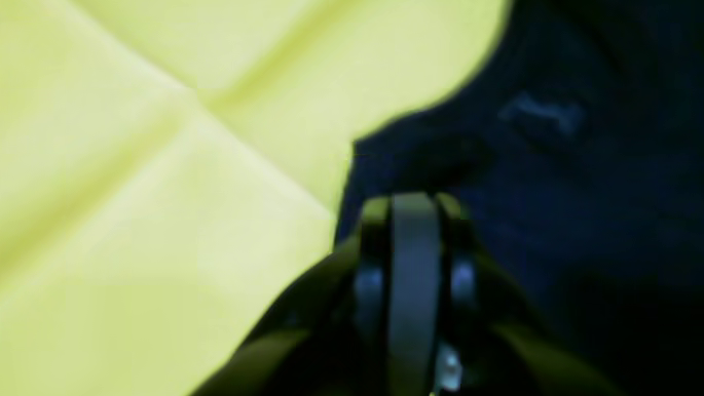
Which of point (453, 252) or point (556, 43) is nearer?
point (453, 252)

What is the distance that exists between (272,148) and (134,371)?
0.347 ft

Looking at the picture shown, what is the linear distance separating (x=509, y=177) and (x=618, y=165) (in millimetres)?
53

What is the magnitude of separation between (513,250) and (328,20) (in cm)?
13.6

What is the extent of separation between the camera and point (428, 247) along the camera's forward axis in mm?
96

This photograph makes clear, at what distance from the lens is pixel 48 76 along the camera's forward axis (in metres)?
0.253

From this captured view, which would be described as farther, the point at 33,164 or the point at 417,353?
the point at 33,164

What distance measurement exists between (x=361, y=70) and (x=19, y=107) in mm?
143

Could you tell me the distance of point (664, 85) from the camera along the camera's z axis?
27.1 cm

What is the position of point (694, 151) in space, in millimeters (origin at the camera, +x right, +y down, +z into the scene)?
(166, -23, 260)

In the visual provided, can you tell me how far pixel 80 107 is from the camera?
24.9 centimetres

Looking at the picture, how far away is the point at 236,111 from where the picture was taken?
0.254 meters

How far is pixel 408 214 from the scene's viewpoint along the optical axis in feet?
0.335

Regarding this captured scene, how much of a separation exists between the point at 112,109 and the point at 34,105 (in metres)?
0.030

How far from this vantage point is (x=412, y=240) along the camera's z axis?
0.319 feet

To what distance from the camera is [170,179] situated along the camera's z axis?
9.48 inches

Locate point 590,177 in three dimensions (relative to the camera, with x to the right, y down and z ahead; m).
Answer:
(0.110, -0.009, 0.251)

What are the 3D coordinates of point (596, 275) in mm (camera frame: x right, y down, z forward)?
(109, 34, 238)

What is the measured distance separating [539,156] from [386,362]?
0.596 feet

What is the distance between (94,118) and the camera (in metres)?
0.248
